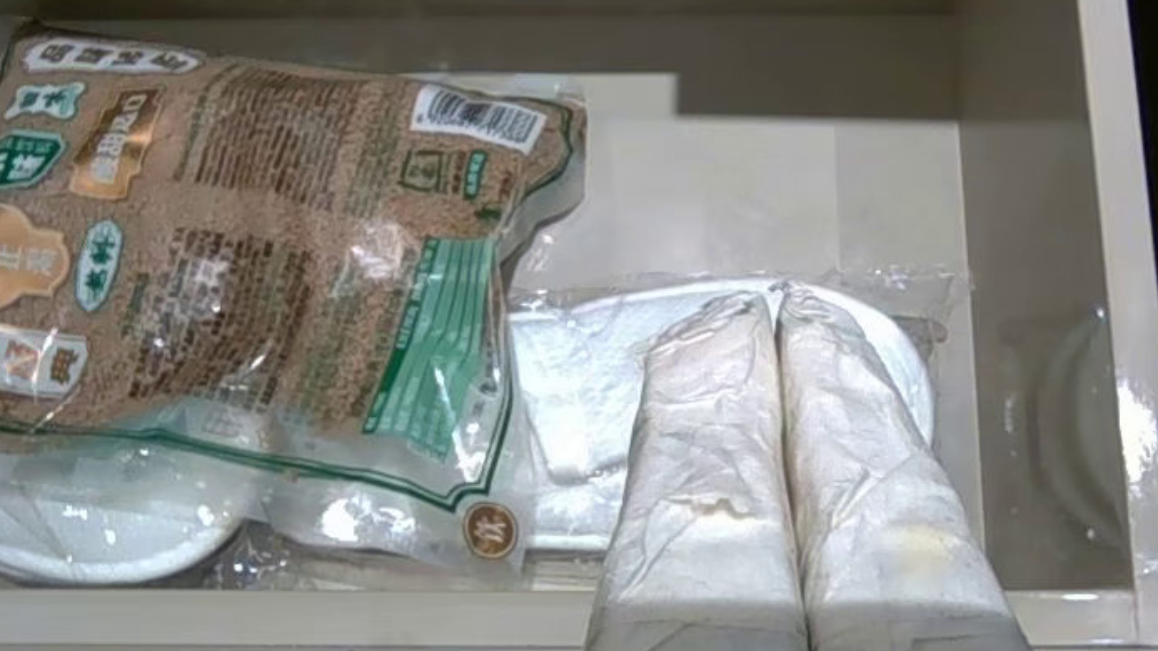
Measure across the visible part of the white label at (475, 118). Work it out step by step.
True span ≈ 5.3 cm
Edge pixels: (414, 106), (540, 131)
Span in the image = √((540 − 414)² + (131 − 106)²) = 128 px
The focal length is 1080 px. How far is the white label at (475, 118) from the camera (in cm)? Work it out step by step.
Distance from the camera = focal length × true span ÷ span in the image = 1080 × 5.3 ÷ 128 = 44.7 cm
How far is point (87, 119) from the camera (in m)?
0.433
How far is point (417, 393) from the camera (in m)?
0.403
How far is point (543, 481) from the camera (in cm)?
41.1
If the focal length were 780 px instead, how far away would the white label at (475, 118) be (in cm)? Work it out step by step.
Distance from the camera = focal length × true span ÷ span in the image = 780 × 5.3 ÷ 128 = 32.3 cm
